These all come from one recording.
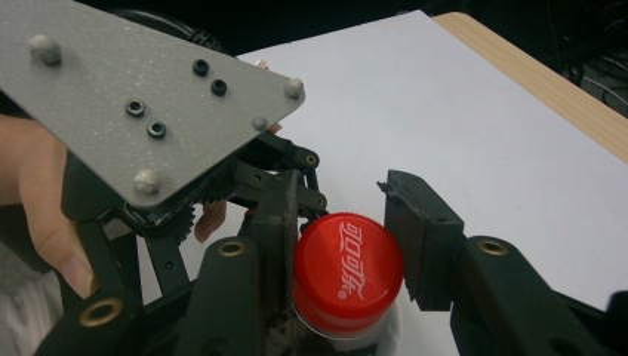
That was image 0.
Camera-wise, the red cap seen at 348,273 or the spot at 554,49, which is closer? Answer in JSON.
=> {"answer": "red cap seen at 348,273"}
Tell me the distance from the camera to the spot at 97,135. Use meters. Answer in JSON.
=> {"answer_m": 0.074}
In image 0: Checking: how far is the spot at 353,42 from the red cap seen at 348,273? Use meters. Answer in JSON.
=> {"answer_m": 0.488}
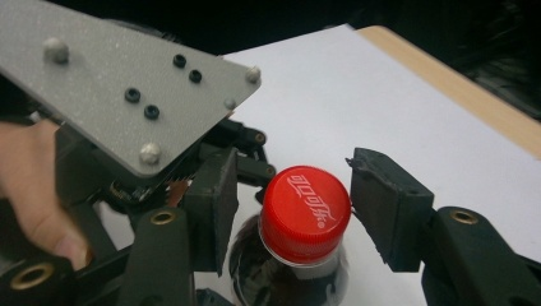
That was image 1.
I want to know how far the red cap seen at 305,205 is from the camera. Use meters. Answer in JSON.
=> {"answer_m": 0.086}
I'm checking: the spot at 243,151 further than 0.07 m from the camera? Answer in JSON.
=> {"answer": true}
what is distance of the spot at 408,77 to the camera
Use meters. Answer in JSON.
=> {"answer_m": 0.459}
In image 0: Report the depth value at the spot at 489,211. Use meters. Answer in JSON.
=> {"answer_m": 0.312}
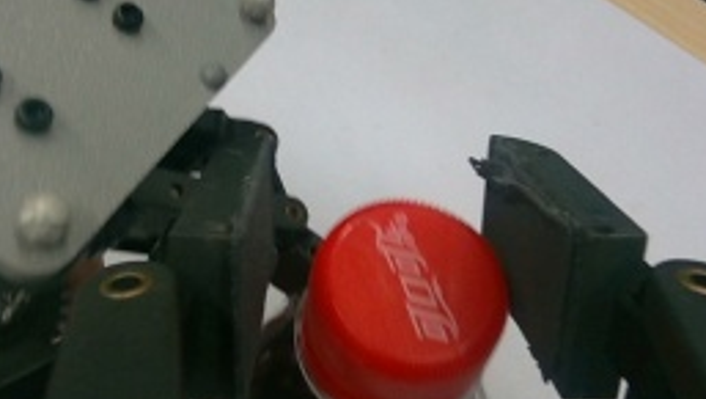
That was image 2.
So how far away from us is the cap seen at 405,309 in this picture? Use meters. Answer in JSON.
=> {"answer_m": 0.085}
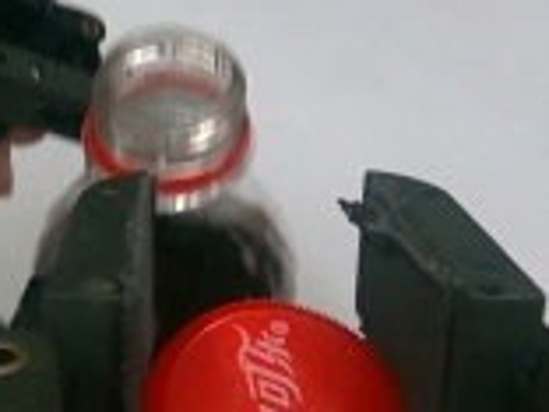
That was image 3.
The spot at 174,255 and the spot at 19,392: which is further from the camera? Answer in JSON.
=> {"answer": "spot at 174,255"}
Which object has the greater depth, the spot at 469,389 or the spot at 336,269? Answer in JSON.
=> {"answer": "spot at 336,269"}
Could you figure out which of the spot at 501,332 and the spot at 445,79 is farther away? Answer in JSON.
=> {"answer": "spot at 445,79"}
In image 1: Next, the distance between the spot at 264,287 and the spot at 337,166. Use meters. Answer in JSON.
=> {"answer_m": 0.234}
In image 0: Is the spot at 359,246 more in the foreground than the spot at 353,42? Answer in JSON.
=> {"answer": true}
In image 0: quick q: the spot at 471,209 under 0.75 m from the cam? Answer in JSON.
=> {"answer": true}
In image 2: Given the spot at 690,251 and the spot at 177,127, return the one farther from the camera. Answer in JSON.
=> {"answer": "spot at 690,251"}
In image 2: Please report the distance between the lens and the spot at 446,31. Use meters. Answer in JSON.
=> {"answer_m": 0.422}
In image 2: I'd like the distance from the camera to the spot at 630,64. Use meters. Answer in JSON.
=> {"answer_m": 0.412}
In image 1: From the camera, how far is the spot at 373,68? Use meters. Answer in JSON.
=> {"answer_m": 0.475}
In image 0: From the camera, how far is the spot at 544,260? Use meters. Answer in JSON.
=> {"answer_m": 0.281}
